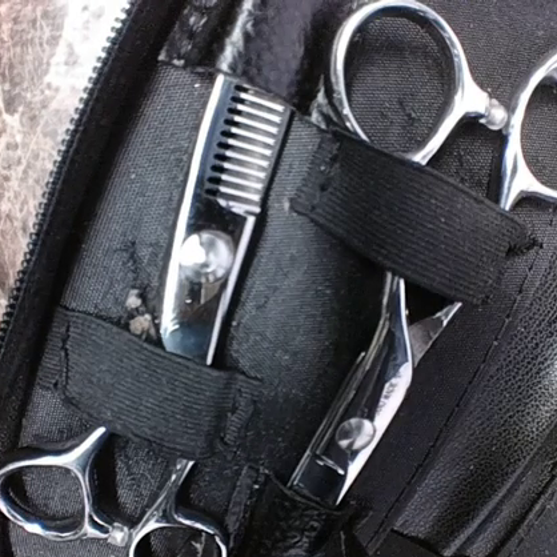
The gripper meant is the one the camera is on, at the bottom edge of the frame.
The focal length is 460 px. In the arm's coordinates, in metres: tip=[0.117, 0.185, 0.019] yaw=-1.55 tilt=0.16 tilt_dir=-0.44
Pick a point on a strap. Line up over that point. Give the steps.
Strap: at (148, 393)
Where the gripper would land: (273, 552)
Gap right in the picture ≈ -0.022 m
Gap up in the picture ≈ 0.041 m
Picture right, in the arm's axes = (cos(yaw), sin(yaw)) = (cos(-1.55), sin(-1.55)) = (0.021, -1.000)
Picture up, in the arm's axes = (-sin(yaw), cos(yaw)) = (1.000, 0.021)
Move = gap right × picture right + gap up × picture up = -0.022 × (0.021, -1.000) + 0.041 × (1.000, 0.021) = (0.041, 0.023) m
Goal = tip + move = (0.117, 0.185) + (0.041, 0.023) = (0.158, 0.208) m
Distance to move = √(0.041² + 0.023²) = 0.047 m
Already lined up (within 0.02 m)? 0.047 ≥ 0.02, so no
